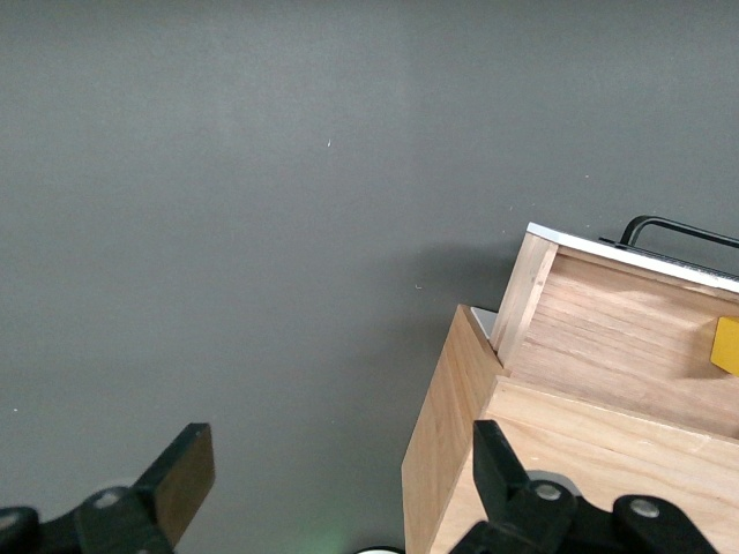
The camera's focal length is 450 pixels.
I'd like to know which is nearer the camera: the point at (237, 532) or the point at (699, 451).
the point at (699, 451)
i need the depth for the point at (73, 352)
59.7 centimeters
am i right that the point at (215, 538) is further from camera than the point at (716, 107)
yes
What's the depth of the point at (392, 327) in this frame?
57.6 centimeters
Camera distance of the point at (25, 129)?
52.2 centimeters
